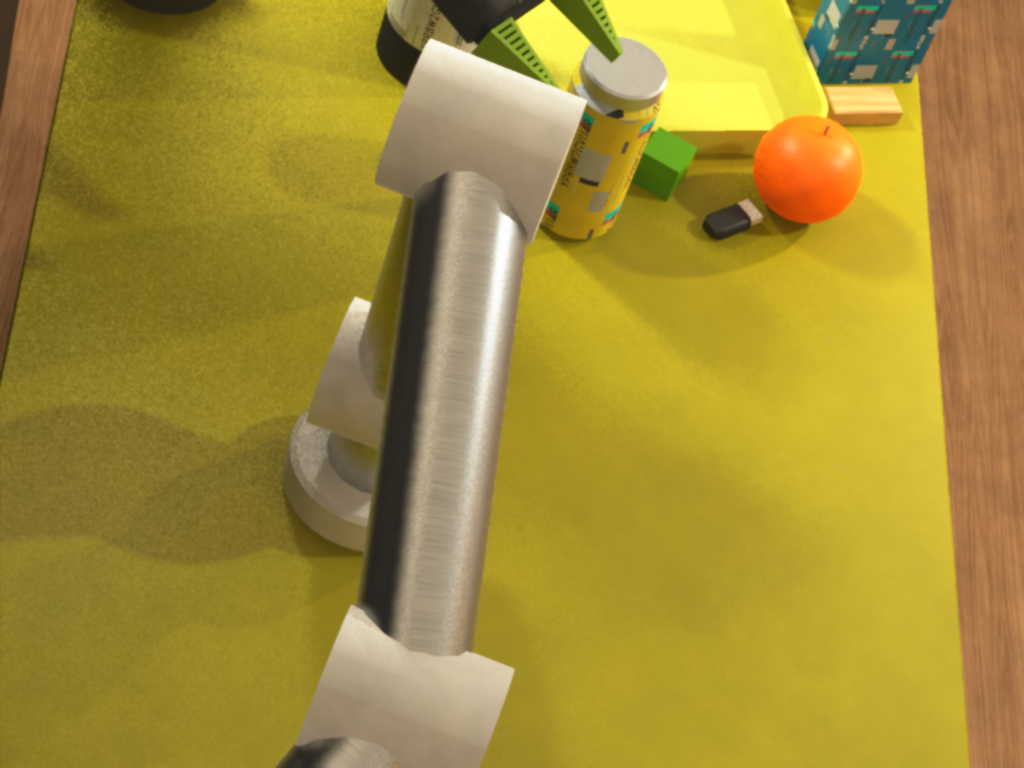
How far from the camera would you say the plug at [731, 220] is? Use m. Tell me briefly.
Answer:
Around 2.12 m.
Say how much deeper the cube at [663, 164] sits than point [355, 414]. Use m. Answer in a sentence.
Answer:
My estimate is 0.33 m.
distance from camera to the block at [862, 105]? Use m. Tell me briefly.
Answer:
About 2.23 m.
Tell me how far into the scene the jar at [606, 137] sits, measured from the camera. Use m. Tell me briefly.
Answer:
Somewhere near 1.99 m.
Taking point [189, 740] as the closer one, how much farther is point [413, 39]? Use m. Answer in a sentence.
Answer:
I'd say 0.37 m.
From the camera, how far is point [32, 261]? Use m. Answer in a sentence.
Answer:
The depth is 1.94 m.
